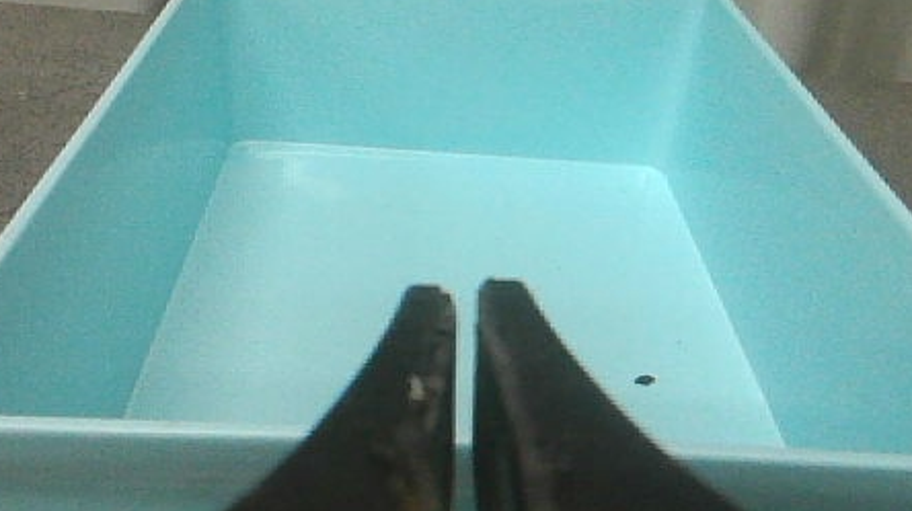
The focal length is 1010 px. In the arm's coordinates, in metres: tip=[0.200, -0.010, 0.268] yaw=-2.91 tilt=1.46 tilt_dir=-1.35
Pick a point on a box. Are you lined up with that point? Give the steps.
Box: pixel (331, 132)
Going straight down, the gripper lands: below the image
Error right in the image ≈ -0.037 m
Error up in the image ≈ 0.357 m
Image right, in the arm's axes = (cos(yaw), sin(yaw)) = (cos(-2.91), sin(-2.91)) = (-0.973, -0.230)
Image up, in the arm's axes = (-sin(yaw), cos(yaw)) = (0.230, -0.973)
Move = error right × image right + error up × image up = -0.037 × (-0.973, -0.230) + 0.357 × (0.230, -0.973) = (0.118, -0.339) m
New position = tip + move = (0.200, -0.010) + (0.118, -0.339) = (0.318, -0.349) m
Length of the move = √(0.118² + (-0.339)²) = 0.359 m
Lined up (within 0.02 m)? 0.359 ≥ 0.02, so no
